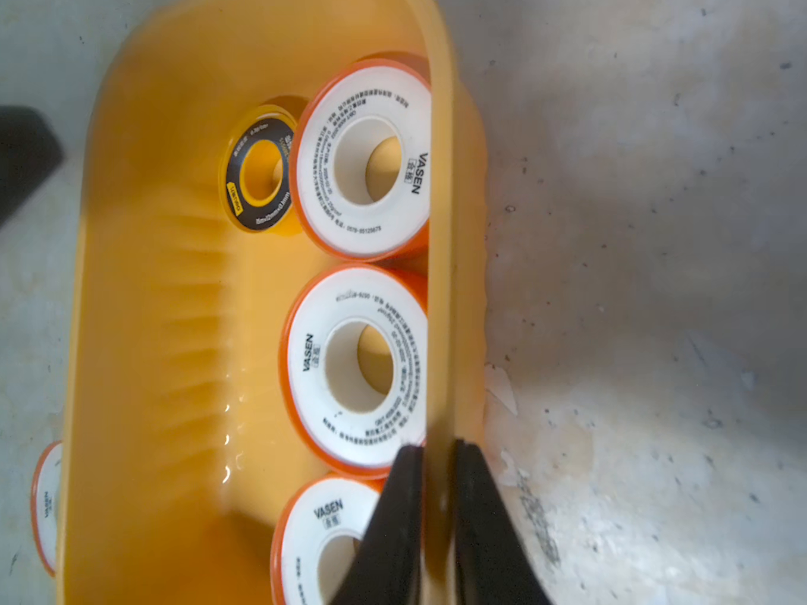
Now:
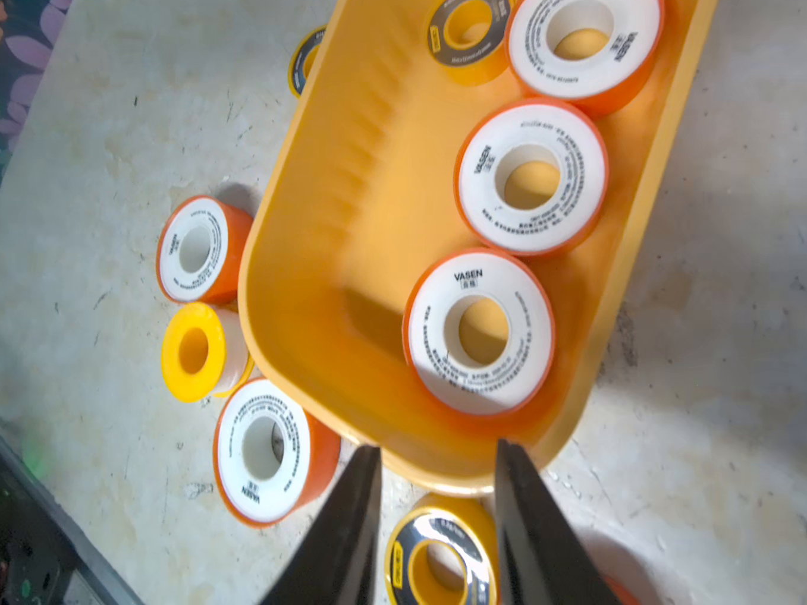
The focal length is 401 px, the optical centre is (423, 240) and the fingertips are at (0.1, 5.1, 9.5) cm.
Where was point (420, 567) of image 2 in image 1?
out of view
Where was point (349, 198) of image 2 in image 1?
[198, 414]
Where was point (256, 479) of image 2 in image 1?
out of view
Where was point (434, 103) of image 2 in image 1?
[262, 264]
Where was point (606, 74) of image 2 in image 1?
[409, 214]
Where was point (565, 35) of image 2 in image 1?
[366, 160]
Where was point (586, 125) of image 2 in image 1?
[402, 286]
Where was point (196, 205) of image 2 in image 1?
[57, 453]
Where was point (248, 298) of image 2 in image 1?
out of view
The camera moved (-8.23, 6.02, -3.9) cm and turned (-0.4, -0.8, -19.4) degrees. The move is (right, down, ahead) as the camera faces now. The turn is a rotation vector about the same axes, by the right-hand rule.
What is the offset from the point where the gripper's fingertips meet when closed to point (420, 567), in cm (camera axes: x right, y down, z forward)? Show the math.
In image 1: out of view, so can't triangulate
Estimated depth ≈ 18.9 cm
Right of the camera ≈ -0.2 cm
Down from the camera ≈ 14.5 cm
From the fingertips = (right, down, depth) − fingertips = (-0.2, 14.5, 18.9) − (0.1, 5.1, 9.5) = (-0.3, 9.4, 9.4) cm
If I closed now, would that point be between the fingertips? no
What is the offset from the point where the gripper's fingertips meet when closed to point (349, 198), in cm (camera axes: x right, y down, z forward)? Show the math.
In image 1: (198, 414)
Lens distortion: small
Corrected for the turn = (198, 414) rotated by (0.4, 0.8, 19.4) degrees = (162, 327)
Disparity in x = 162 − 349 = -187 px
Pixels from centre = 162 − 423 = -261 px
Depth = (focal length × move right − pixels from centre × move ahead) / disparity = (401 × (-8.23) − (-261) × (-3.9)) / (-187) = (-3300.23 − 1017.9) / (-187) = -4318.13 / (-187) = 23.1 cm
Right of the camera ≈ -4.2 cm
Down from the camera ≈ -2.2 cm
From the fingertips = (right, down, depth) − fingertips = (-4.2, -2.2, 23.1) − (0.1, 5.1, 9.5) = (-4.3, -7.3, 13.6) cm
If I closed now, would that point be between the fingertips? no
